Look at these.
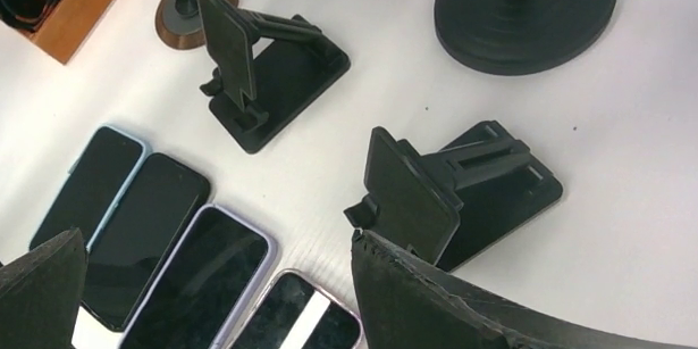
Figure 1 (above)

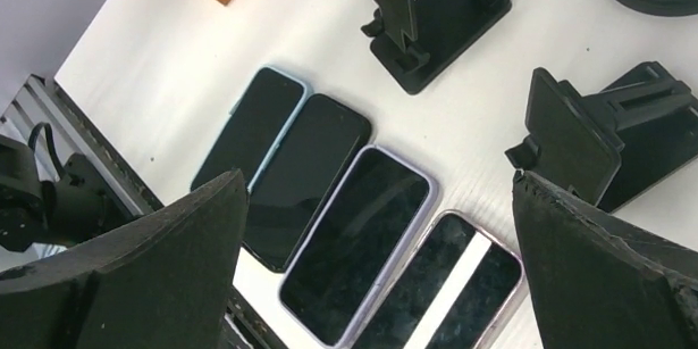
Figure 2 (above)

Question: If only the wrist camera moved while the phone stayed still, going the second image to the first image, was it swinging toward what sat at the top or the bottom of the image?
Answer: The top.

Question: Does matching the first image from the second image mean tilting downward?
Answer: No.

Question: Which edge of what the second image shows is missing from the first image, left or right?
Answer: Left.

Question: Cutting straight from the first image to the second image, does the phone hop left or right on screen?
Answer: Right.

